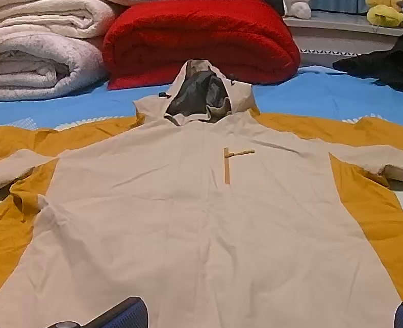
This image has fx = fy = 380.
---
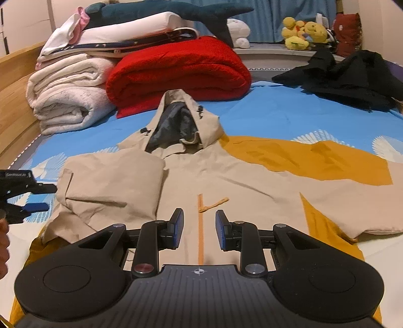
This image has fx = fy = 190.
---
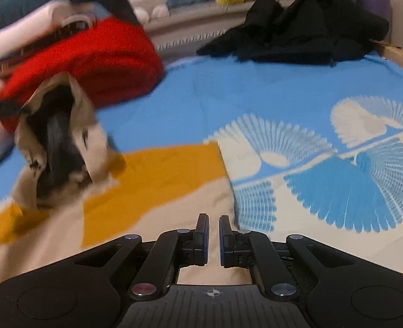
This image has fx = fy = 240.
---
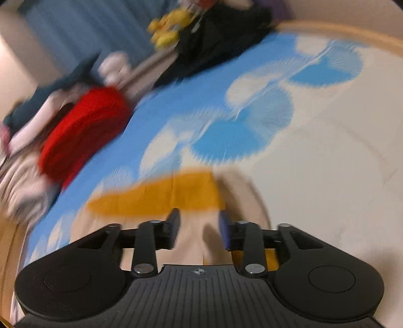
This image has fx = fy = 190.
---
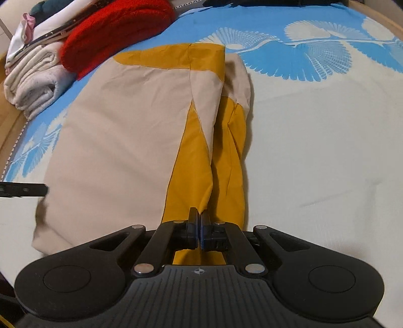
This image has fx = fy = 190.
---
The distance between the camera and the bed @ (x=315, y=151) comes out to 19.2 cm.
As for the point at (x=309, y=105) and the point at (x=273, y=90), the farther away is the point at (x=273, y=90).
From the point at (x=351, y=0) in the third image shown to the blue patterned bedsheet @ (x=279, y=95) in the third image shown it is 48.8 cm.
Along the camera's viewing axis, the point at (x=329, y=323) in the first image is 32.3 cm out.
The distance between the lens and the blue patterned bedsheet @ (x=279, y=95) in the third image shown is 53.8 cm.
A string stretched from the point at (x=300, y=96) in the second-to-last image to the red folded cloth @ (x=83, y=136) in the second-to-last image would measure 84.3 cm.
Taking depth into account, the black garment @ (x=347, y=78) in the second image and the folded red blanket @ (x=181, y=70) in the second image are 72.3 cm apart.
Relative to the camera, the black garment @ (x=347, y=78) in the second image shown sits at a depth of 57.7 cm.
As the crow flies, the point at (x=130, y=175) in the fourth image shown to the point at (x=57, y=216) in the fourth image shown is 54.6 cm.
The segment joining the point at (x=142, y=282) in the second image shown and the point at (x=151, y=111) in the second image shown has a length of 74.7 cm.
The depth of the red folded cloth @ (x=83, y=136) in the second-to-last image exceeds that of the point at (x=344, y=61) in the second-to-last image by 41.8 cm.
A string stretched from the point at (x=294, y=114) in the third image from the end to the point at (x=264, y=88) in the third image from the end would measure 14.2 cm.
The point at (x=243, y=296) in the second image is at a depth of 4.5 cm.
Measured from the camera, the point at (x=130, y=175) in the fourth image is 51.4 cm away.
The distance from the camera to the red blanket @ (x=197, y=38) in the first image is 105.6 cm.
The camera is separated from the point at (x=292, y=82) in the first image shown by 108.7 cm.
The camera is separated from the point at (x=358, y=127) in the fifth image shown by 18.2 cm.
